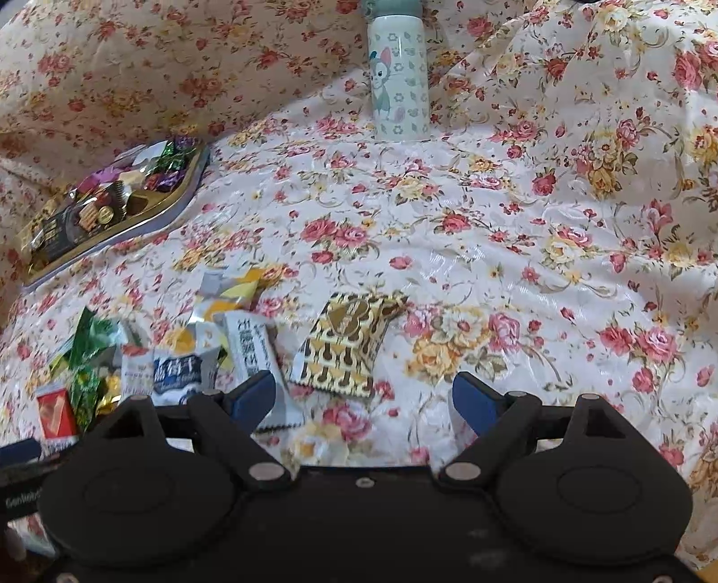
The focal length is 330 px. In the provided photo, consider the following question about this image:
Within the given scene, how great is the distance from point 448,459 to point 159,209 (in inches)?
12.74

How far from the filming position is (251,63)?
326mm

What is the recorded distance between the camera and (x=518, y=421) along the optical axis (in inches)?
2.87

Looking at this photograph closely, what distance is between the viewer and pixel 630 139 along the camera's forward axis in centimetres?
16.3

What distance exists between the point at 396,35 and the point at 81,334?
399 mm

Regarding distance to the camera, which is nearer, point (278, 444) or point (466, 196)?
point (278, 444)

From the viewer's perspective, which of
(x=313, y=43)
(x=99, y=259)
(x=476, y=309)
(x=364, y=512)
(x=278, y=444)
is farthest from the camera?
(x=313, y=43)

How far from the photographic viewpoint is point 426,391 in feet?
0.564

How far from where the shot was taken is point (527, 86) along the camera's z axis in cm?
25.6

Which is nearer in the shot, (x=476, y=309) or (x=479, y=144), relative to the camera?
(x=476, y=309)

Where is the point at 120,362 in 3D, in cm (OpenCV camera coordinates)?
(-17.0, 4.8, 18.2)

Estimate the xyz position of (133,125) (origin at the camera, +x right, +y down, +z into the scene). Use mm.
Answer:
(-333, -240, 346)

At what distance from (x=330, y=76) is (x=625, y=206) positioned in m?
0.370

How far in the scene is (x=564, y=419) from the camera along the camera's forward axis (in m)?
0.078

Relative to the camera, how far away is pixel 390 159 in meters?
0.312

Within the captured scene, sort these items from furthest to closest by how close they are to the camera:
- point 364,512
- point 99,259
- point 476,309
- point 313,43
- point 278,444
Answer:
1. point 313,43
2. point 99,259
3. point 476,309
4. point 278,444
5. point 364,512

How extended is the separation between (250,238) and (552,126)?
0.296 metres

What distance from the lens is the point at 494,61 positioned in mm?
276

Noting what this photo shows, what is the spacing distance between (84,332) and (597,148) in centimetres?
42.3

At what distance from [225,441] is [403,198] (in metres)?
0.247

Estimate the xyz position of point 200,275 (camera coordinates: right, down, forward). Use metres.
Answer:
(-0.137, -0.015, 0.251)

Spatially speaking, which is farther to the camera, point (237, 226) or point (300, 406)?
point (237, 226)

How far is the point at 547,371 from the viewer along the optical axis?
166 millimetres
